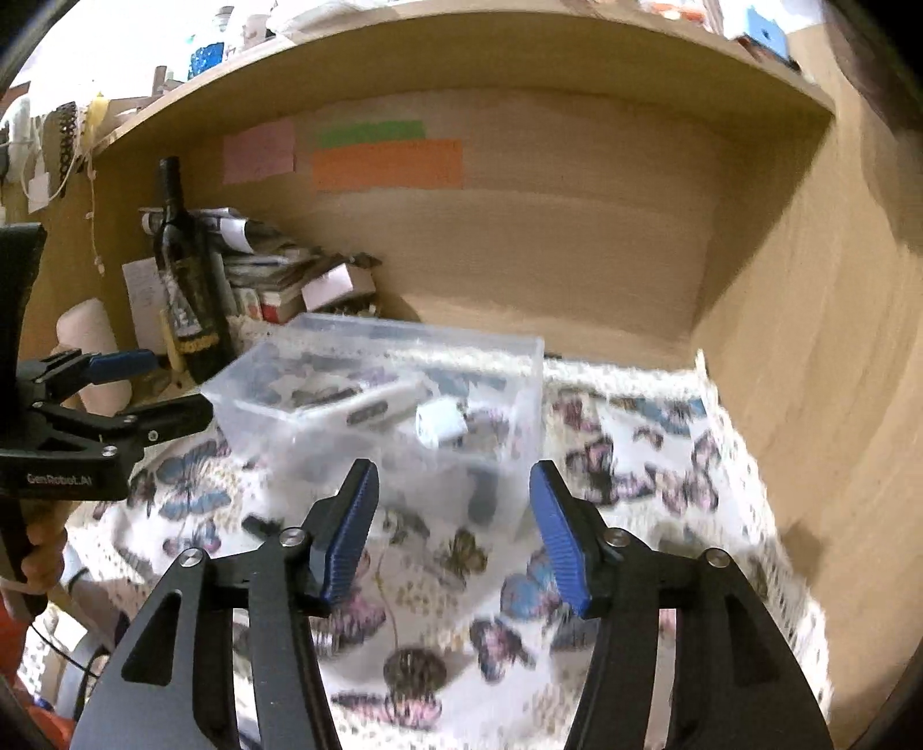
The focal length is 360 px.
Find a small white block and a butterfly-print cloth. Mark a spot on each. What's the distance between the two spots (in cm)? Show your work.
Small white block: pixel (441, 424), depth: about 27.7 cm
Butterfly-print cloth: pixel (634, 461), depth: about 27.9 cm
Difference in the image plane: about 17.4 cm
Depth difference = 27.9 - 27.7 = 0.2 cm
Distance = sqrt(difference in the image plane^2 + depth difference^2) = sqrt(17.4^2 + 0.2^2) = 17.4 cm
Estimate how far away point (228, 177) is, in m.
0.41
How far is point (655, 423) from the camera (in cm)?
32.9
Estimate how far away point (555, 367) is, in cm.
39.9
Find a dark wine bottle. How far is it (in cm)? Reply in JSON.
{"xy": [188, 277], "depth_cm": 30.9}
